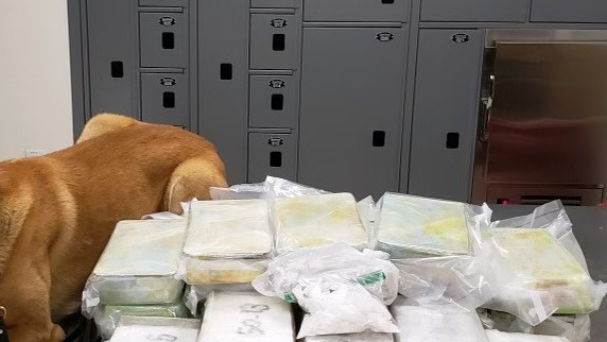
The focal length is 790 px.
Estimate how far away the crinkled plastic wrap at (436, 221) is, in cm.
141.0
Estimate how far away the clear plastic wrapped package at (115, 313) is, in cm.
136.3
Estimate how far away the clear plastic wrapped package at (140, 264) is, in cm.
135.4
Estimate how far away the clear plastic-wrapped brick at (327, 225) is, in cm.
142.2
